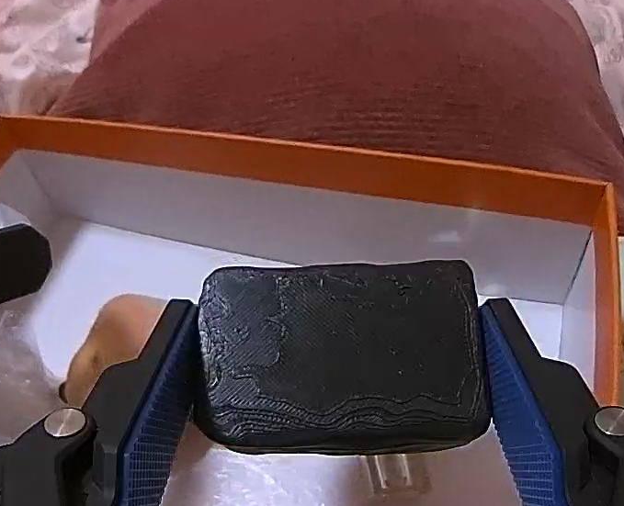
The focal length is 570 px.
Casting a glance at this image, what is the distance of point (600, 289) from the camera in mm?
142

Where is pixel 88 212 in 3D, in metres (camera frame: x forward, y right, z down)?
(0.251, -0.105, -0.016)

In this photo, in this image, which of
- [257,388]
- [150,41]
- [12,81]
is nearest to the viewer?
[257,388]

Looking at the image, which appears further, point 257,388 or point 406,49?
point 406,49

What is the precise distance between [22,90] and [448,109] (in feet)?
1.399

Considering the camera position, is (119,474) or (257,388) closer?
(119,474)

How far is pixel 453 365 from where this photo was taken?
107 mm

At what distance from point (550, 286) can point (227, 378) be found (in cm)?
12.9

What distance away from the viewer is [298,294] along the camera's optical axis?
11.6 centimetres

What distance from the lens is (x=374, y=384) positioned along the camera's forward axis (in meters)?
0.106

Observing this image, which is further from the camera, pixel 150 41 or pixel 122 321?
pixel 150 41

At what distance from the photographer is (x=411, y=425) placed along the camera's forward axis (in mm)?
103

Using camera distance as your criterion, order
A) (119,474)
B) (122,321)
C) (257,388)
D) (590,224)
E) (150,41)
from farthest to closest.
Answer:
(150,41) → (122,321) → (590,224) → (257,388) → (119,474)

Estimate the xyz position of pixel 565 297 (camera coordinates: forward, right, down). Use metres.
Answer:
(0.192, 0.092, 0.019)

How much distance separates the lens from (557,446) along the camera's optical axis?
0.074m

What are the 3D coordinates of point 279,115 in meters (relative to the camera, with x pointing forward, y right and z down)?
(0.236, -0.014, -0.059)

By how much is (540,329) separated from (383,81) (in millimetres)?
117

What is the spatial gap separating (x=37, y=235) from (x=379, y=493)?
0.417 feet

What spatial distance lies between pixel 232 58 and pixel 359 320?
170 millimetres

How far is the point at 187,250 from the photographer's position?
24.1 centimetres

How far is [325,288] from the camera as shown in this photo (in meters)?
0.116

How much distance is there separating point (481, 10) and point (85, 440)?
0.240m

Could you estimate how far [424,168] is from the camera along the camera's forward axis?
0.545ft
